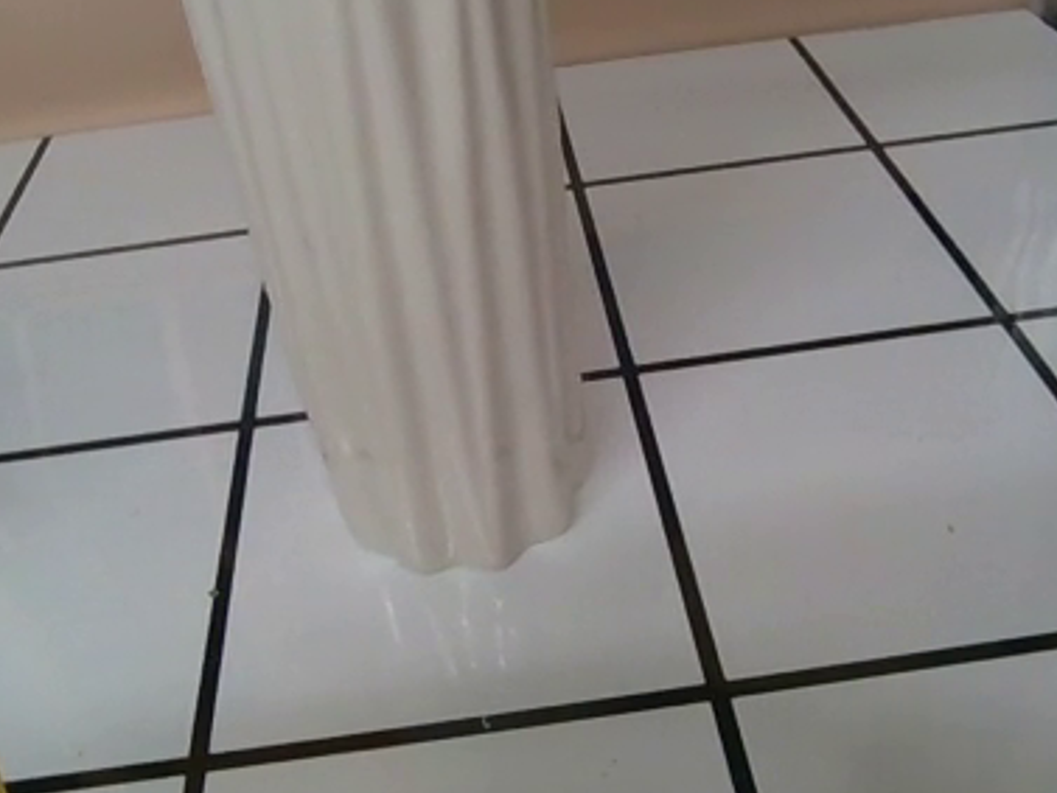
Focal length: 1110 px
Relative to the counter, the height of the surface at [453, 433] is 4.1 cm.
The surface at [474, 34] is 11.6 cm above the counter.
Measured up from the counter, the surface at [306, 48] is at 11.9 cm.
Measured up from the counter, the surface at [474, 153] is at 9.7 cm.
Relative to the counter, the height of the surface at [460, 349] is 6.0 cm.
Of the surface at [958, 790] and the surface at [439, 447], the surface at [439, 447] is higher.
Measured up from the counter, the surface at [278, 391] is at 0.0 cm.
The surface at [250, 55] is 11.7 cm above the counter.
